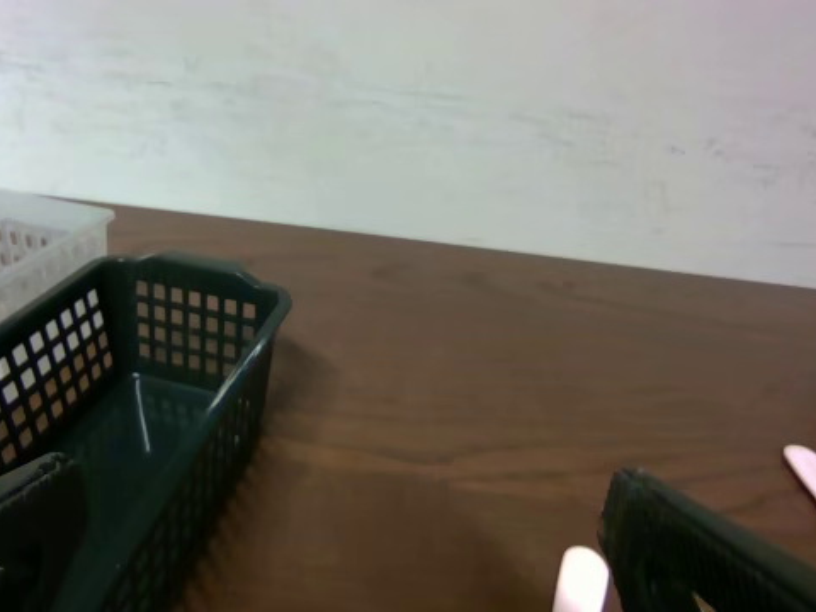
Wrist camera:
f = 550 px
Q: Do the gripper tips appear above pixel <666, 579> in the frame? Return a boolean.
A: true
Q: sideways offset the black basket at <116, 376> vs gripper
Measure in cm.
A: left 14.9 cm
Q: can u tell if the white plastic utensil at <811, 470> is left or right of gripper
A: right
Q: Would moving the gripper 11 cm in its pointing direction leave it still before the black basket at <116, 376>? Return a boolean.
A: true
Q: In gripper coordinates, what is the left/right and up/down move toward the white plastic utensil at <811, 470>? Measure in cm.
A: right 30.3 cm, down 17.3 cm
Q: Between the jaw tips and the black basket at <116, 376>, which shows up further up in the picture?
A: the black basket at <116, 376>
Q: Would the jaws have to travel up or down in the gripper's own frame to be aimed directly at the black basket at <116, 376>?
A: down
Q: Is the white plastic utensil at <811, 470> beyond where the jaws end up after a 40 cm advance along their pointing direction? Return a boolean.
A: false
